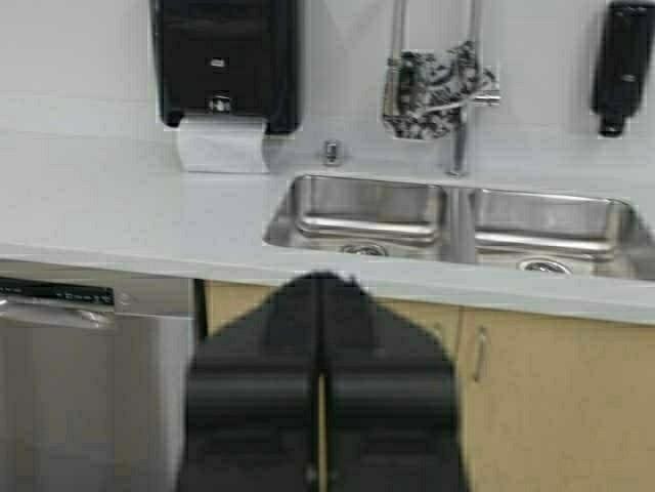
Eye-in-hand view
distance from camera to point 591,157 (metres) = 1.48
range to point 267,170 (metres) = 1.44
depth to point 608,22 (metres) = 1.30
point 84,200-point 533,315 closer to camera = point 533,315
